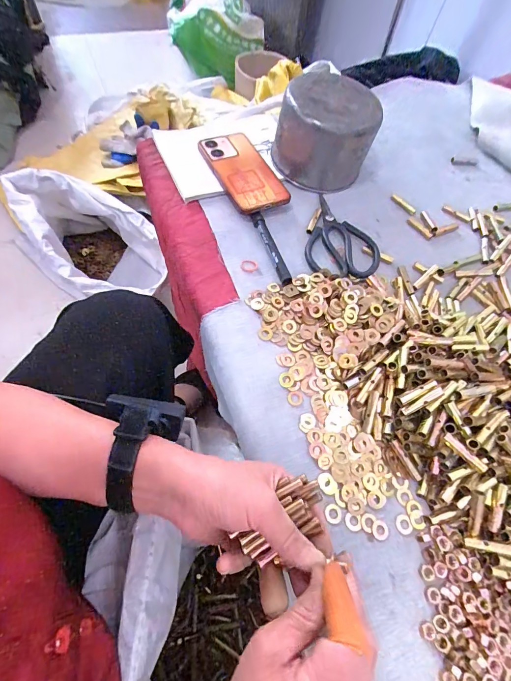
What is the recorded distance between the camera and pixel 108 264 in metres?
0.888

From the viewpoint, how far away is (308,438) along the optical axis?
1.150 feet

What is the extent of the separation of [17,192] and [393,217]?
0.615 metres

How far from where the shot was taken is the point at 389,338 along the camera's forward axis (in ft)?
1.241

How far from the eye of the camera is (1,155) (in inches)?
35.67

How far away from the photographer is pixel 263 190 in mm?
459

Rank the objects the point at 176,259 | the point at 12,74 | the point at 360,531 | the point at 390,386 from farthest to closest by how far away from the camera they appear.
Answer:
the point at 12,74 > the point at 176,259 > the point at 390,386 > the point at 360,531

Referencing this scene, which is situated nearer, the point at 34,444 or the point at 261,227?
the point at 34,444

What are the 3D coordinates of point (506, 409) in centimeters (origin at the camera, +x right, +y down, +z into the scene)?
(26.7, 7.3, 36.9)

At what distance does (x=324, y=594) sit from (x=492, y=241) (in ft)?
1.598

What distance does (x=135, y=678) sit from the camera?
0.911ft

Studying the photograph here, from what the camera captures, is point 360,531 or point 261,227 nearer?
point 360,531

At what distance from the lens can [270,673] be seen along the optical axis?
0.708ft

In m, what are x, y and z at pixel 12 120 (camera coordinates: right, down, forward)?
(-0.596, -0.540, 0.853)

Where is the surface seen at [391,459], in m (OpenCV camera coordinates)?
(0.136, 0.119, 0.349)

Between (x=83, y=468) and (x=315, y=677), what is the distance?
8.21 inches

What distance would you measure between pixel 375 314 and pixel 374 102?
0.279m

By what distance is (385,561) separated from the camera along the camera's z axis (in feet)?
1.019

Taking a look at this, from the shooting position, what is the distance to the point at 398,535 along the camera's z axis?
1.053 ft

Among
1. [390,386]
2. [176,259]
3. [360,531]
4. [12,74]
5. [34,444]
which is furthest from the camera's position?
[12,74]

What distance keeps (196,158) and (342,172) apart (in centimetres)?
23.6

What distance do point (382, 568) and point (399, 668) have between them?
0.067 m
